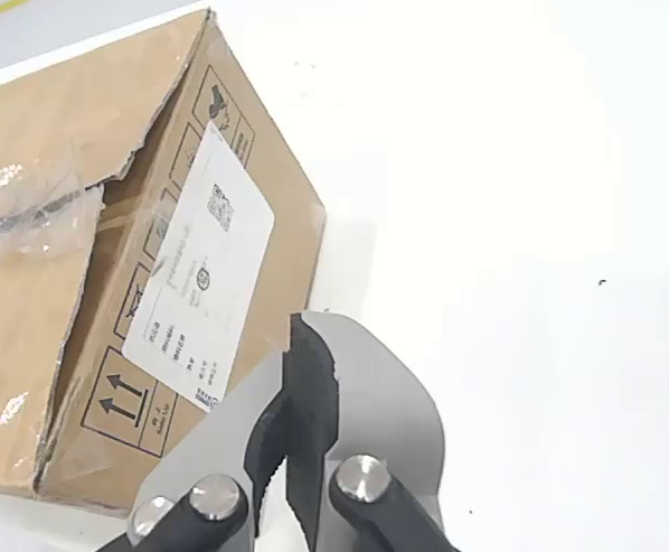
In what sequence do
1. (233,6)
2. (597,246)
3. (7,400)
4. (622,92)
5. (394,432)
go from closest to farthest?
(394,432), (7,400), (597,246), (622,92), (233,6)

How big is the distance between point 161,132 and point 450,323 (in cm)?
18.7

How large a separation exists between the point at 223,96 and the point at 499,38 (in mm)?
244

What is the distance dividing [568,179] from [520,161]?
3.4cm

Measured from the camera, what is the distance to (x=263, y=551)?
0.283 metres

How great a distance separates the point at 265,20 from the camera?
0.568m

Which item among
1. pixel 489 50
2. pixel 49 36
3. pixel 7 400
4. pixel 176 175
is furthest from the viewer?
pixel 49 36

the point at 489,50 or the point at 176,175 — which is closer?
the point at 176,175

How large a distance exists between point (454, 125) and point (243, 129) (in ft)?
0.546

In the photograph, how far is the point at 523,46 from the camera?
417mm

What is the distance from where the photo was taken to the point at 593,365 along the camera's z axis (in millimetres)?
279

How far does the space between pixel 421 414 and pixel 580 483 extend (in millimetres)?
198

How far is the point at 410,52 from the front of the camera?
46.0 centimetres

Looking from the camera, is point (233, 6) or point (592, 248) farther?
point (233, 6)

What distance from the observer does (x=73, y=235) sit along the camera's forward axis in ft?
0.703

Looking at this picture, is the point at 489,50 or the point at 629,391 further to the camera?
the point at 489,50

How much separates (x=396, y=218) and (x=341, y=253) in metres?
0.044

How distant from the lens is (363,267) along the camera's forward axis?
0.366 m

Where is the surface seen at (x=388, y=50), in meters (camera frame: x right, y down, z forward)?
(0.041, -0.185, 0.471)

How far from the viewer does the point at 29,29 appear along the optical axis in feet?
8.400

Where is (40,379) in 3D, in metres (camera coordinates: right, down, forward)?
(-0.110, 0.037, 0.188)

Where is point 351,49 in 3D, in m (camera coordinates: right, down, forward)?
(0.011, -0.194, 0.491)

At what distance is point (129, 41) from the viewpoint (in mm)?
293
